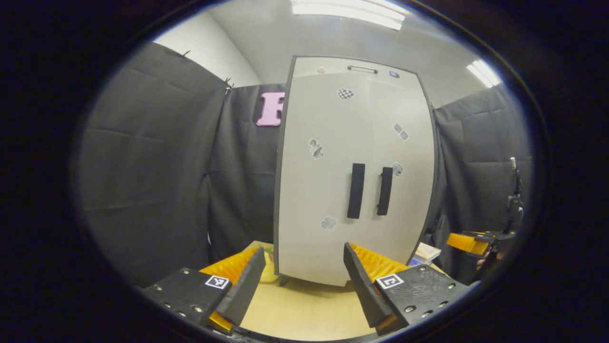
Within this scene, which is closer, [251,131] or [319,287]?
[319,287]

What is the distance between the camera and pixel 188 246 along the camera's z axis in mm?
677

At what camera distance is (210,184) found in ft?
3.137

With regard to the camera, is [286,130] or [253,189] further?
[253,189]

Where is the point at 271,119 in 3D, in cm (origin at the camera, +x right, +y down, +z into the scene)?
(-24.2, -44.9, 103.9)

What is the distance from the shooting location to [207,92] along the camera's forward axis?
2.695 ft

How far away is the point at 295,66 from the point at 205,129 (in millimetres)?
823

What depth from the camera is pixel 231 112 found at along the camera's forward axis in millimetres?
1023

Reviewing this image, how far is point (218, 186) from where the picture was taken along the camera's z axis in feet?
3.168

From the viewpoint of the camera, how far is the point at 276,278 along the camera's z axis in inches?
22.15

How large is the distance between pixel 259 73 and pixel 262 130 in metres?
2.350

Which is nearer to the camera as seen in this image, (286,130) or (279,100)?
(286,130)

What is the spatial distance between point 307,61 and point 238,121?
794 mm

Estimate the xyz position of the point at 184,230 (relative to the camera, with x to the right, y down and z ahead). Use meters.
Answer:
(-0.772, 0.422, 0.680)

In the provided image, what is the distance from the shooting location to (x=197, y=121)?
80.3cm

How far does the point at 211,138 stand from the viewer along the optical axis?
0.955 meters

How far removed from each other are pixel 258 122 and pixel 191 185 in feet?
2.299
